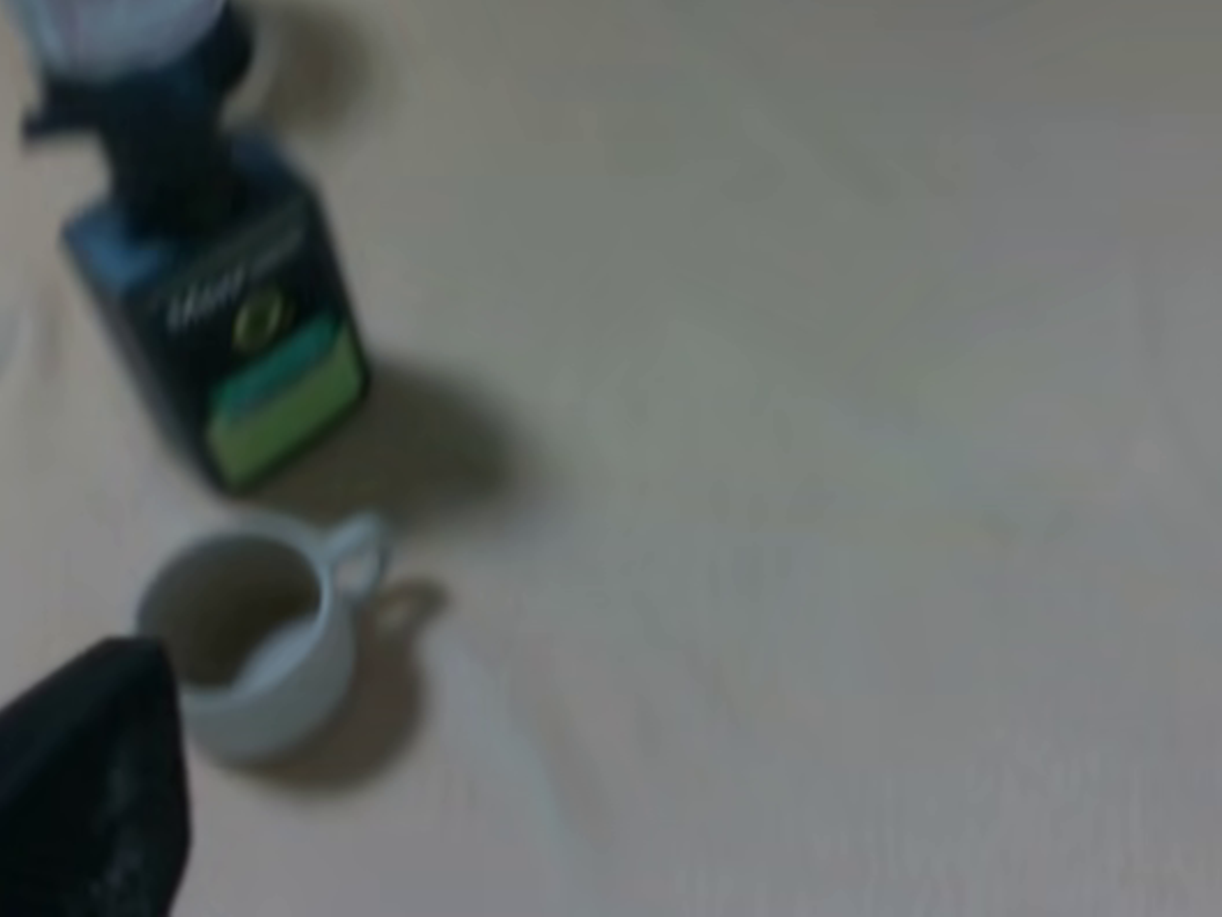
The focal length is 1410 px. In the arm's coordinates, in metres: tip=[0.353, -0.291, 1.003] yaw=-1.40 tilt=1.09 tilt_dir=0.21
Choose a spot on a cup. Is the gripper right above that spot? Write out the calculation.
Cup: at (251, 605)
Spot straight below the gripper: below the picture
Gap right in the picture ≈ -0.136 m
Gap up in the picture ≈ 0.161 m
Picture right, in the arm's axes = (cos(yaw), sin(yaw)) = (cos(-1.40), sin(-1.40)) = (0.170, -0.985)
Picture up, in the arm's axes = (-sin(yaw), cos(yaw)) = (0.985, 0.170)
Move = gap right × picture right + gap up × picture up = -0.136 × (0.170, -0.985) + 0.161 × (0.985, 0.170) = (0.135, 0.161) m
New position = tip + move = (0.353, -0.291) + (0.135, 0.161) = (0.488, -0.130) m
Length of the move = √(0.135² + 0.161²) = 0.210 m
Lined up (within 0.02 m)? 0.210 ≥ 0.02, so no
